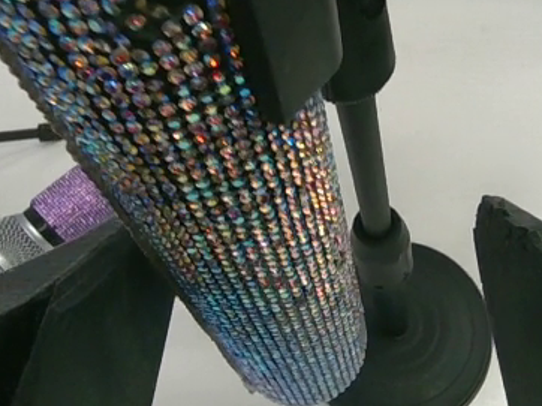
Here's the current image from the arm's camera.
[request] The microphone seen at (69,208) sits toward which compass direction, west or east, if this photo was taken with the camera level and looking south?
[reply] East
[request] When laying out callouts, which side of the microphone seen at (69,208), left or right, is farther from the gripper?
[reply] Left
